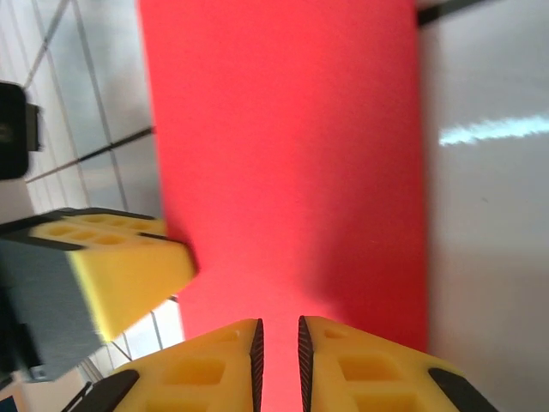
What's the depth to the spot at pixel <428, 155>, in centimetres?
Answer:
8 cm, roughly.
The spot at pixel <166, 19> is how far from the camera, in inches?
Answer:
About 4 in from the camera.
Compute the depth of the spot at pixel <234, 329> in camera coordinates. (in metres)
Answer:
About 0.08 m.
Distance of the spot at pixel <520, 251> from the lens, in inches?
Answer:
It's roughly 3 in from the lens.
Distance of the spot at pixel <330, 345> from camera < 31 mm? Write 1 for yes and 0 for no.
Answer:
0
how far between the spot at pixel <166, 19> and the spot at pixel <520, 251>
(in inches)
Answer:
Roughly 5 in.
